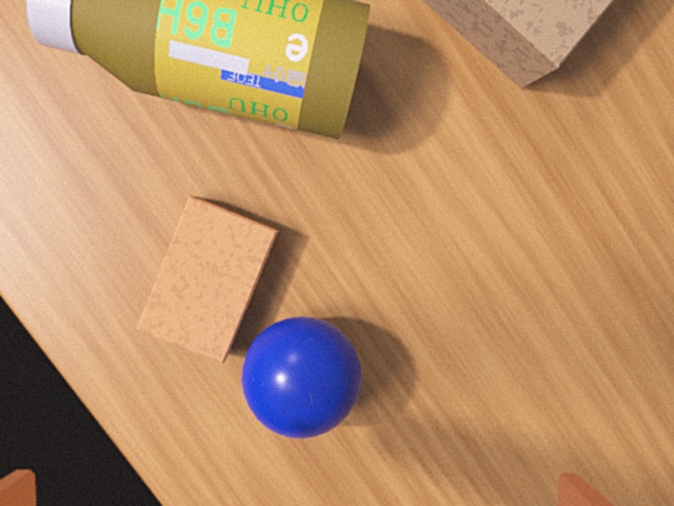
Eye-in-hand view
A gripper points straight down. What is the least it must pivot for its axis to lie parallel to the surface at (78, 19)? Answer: 53 deg
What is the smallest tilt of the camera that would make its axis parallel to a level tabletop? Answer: 84 deg
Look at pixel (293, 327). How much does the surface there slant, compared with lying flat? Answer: 69 deg
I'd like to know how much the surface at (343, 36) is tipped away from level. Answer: 13 deg
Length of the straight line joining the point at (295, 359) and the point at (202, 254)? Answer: 5 cm
